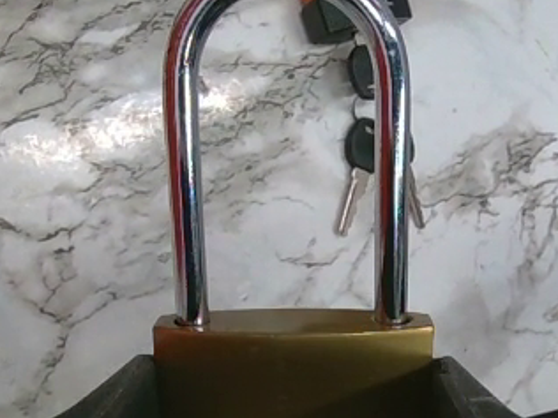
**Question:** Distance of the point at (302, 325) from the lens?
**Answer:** roughly 14 centimetres

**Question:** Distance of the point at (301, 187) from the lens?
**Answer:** roughly 30 centimetres

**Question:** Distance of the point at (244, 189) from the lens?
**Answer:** roughly 29 centimetres

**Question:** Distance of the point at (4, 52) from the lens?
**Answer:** roughly 25 centimetres

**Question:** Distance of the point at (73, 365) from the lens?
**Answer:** roughly 25 centimetres

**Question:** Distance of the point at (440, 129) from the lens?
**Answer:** roughly 34 centimetres

